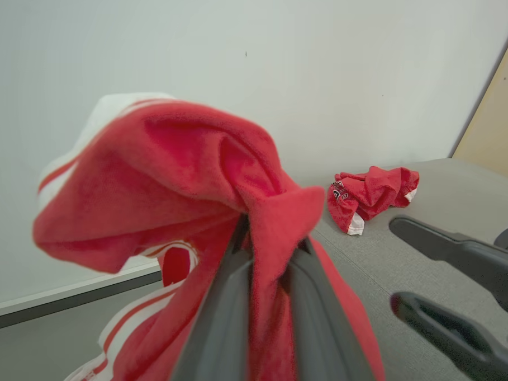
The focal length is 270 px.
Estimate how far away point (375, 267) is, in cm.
47.0
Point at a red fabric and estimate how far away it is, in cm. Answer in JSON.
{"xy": [362, 194], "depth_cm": 52.4}
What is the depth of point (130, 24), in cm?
44.9
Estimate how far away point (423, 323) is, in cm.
9.1
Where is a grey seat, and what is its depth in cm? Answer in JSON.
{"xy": [469, 201], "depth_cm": 68.7}
